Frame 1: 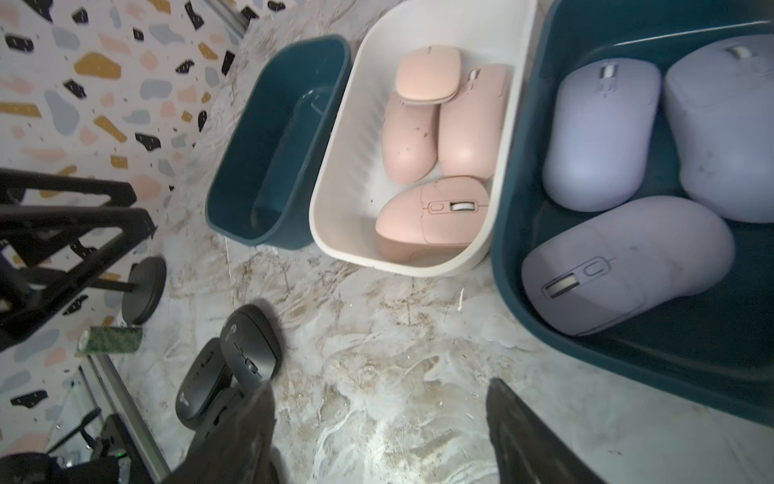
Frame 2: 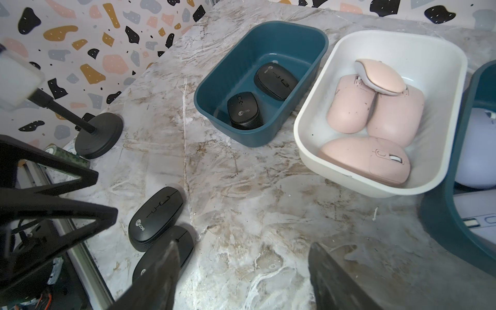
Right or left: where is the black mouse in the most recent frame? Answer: left
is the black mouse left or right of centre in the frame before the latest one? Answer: left
